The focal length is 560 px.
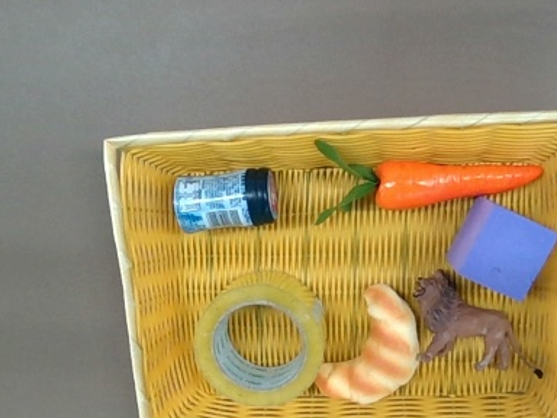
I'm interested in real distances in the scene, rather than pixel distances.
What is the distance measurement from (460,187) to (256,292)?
19.0 centimetres

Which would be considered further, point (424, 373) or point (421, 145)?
point (424, 373)

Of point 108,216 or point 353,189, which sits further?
point 108,216

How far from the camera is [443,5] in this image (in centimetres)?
47.0

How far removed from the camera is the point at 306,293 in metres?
0.486

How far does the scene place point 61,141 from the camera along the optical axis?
54.1cm

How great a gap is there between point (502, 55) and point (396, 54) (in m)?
0.089

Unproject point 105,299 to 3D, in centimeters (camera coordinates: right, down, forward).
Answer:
(-16.3, 8.7, 55.3)

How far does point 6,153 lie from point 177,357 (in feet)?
0.795

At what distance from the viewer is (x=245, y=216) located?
1.550ft

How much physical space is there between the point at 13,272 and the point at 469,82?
455 millimetres

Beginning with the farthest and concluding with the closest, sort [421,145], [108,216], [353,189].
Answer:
[108,216] > [353,189] > [421,145]

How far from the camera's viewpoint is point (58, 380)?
0.572 metres

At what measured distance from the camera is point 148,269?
0.495 meters

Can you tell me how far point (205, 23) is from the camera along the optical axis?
506 millimetres

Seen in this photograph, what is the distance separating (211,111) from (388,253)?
201 mm

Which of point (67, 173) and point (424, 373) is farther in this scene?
point (67, 173)

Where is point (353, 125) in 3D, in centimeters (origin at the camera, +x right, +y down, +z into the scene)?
(5.7, -6.3, 42.9)

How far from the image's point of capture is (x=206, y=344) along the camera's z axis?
469mm

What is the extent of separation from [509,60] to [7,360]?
0.549 metres

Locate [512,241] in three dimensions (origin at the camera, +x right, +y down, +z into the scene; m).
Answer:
(0.184, 0.025, 0.422)

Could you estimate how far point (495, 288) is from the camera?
1.405ft

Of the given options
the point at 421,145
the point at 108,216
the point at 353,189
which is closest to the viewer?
the point at 421,145
